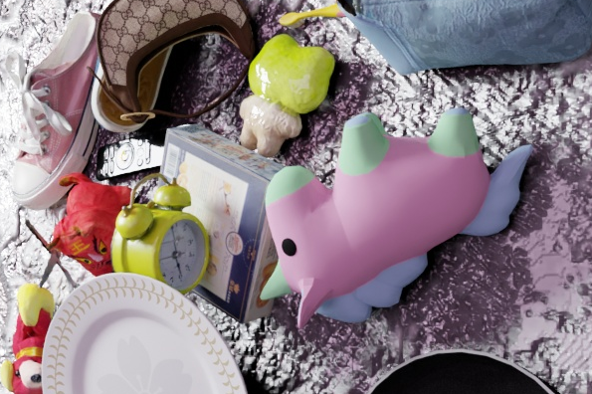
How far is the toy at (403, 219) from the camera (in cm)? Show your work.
Edges: (298, 308), (532, 146)
True size parallel to the image plane ≈ 23.0 cm
Size in pixels = √((532 - 298)² + (308 - 146)²) = 285 px
Focal length ≈ 910 px
Depth = focal length · true size / size in pixels = 910 · 23.0 / 285 = 73.4 cm
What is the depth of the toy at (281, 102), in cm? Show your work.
Edges: (292, 36), (249, 149)
True size parallel to the image plane ≈ 11.5 cm
Size in pixels = √((292 - 249)² + (149 - 36)²) = 121 px
Depth = focal length · true size / size in pixels = 910 · 11.5 / 121 = 86.5 cm
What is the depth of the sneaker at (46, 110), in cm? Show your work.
Edges: (95, 15), (23, 206)
True size parallel to the image plane ≈ 23.2 cm
Size in pixels = √((95 - 23)² + (206 - 15)²) = 204 px
Depth = focal length · true size / size in pixels = 910 · 23.2 / 204 = 103.5 cm
